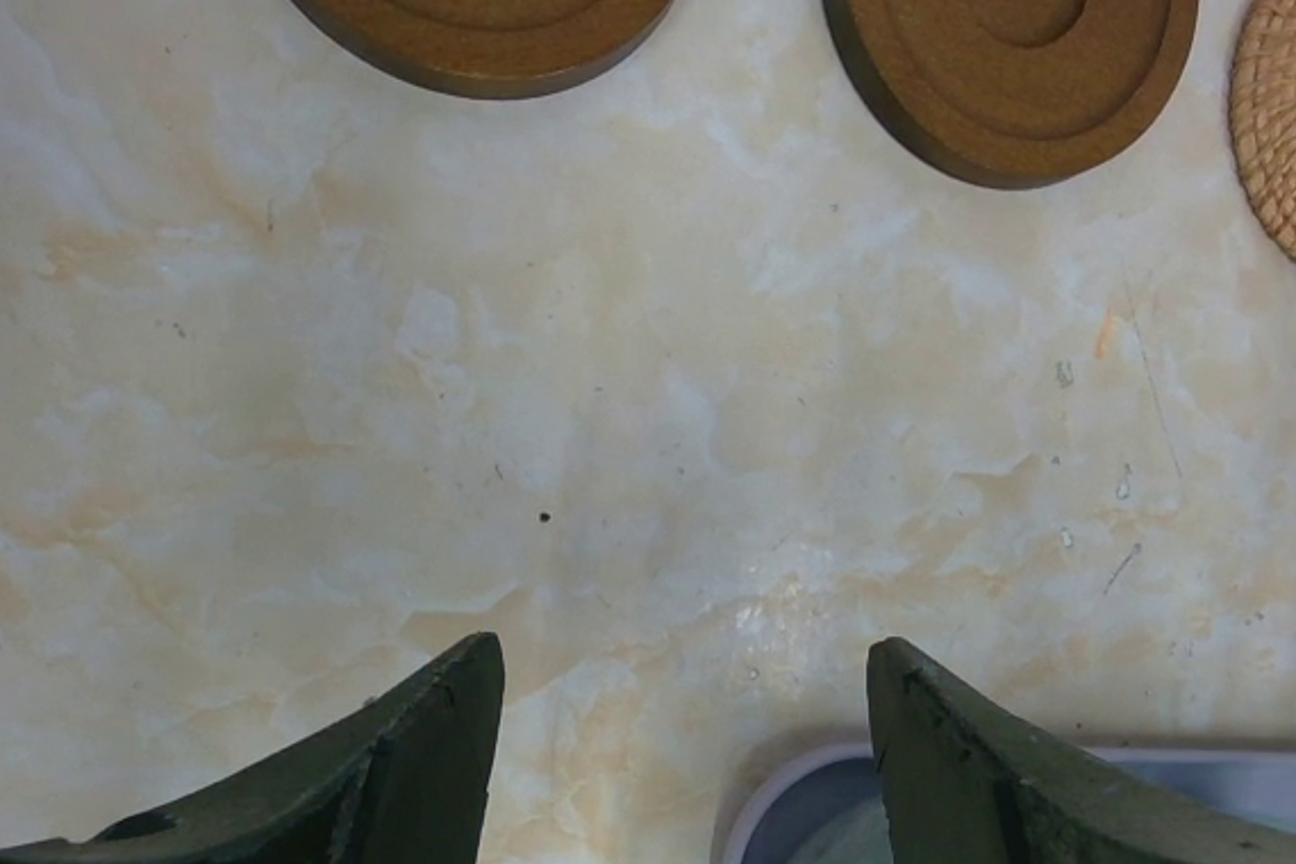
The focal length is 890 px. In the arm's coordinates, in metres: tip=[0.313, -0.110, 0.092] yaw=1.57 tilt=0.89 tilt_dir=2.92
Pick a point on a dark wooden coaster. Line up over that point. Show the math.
Dark wooden coaster: pixel (1010, 92)
Spot straight below the gripper: (608, 620)
Offset right in the image ≈ 0.104 m
Offset up in the image ≈ 0.138 m
Image right, in the arm's axes = (cos(yaw), sin(yaw)) = (cos(1.57), sin(1.57)) = (0.001, 1.000)
Image up, in the arm's axes = (-sin(yaw), cos(yaw)) = (-1.000, 0.001)
Move = offset right * image right + offset up * image up = 0.104 * (0.001, 1.000) + 0.138 * (-1.000, 0.001) = (-0.138, 0.104) m
New position = tip + move = (0.313, -0.110) + (-0.138, 0.104) = (0.175, -0.006) m
Length of the move = sqrt((-0.138)^2 + 0.104^2) = 0.173 m
Lined up to begin with (within 0.02 m)? 0.173 >= 0.02, so no
